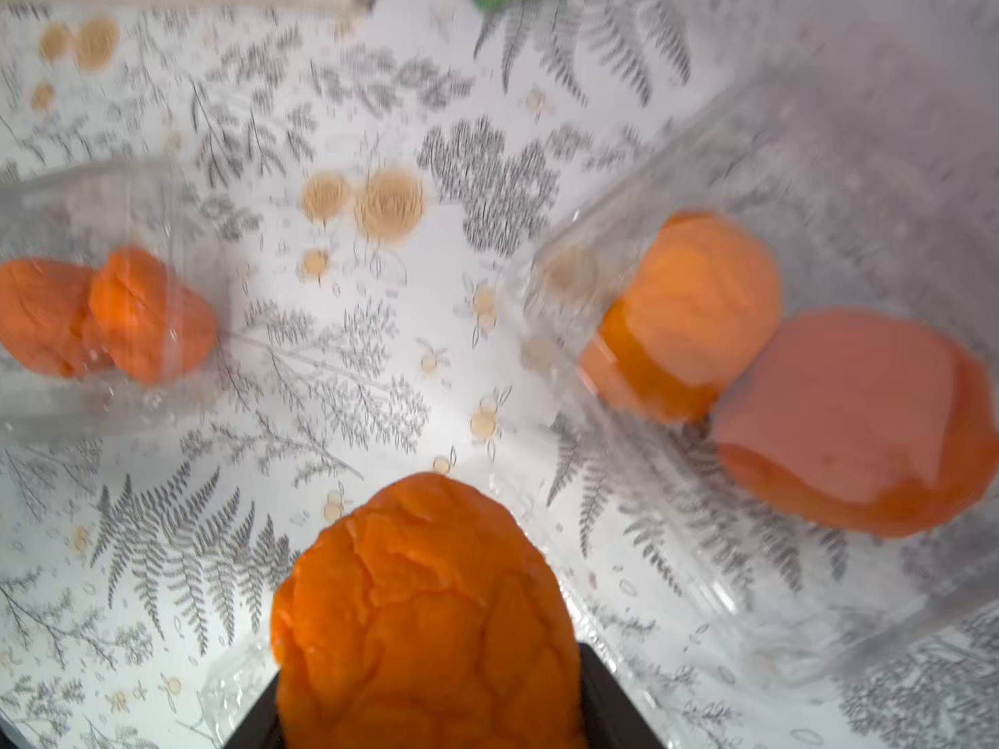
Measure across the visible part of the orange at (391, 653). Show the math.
Actual span ≈ 4.9 cm
Edge pixels: (280, 663), (574, 637)
Apparent span = sqrt((574 - 280)^2 + (663 - 637)^2) = 295 px
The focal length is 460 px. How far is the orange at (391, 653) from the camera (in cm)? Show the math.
Depth = focal length * actual span / apparent span = 460 * 4.9 / 295 = 7.6 cm
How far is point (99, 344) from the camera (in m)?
0.25
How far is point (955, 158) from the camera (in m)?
0.20
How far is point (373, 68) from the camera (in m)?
0.27
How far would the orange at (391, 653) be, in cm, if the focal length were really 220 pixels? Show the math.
Depth = focal length * actual span / apparent span = 220 * 4.9 / 295 = 3.7 cm
